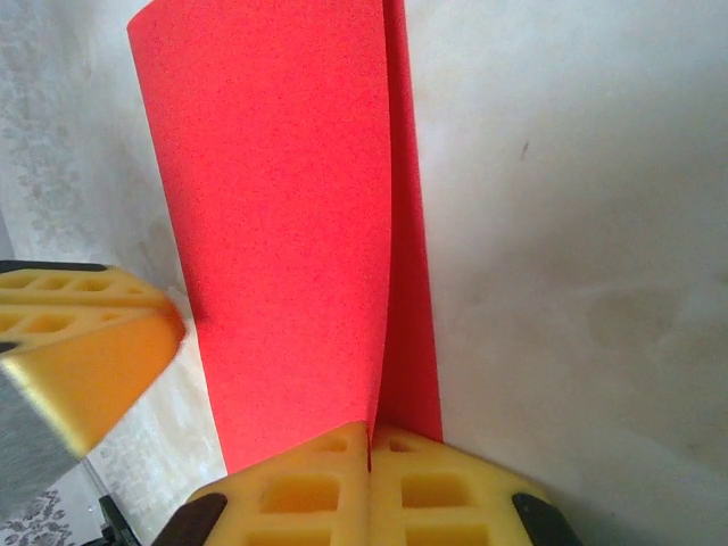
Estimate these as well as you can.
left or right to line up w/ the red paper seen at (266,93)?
Left.

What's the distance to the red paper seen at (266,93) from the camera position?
Roughly 9.0 centimeters.

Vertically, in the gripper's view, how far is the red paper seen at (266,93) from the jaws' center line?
Up: 6.7 centimeters.

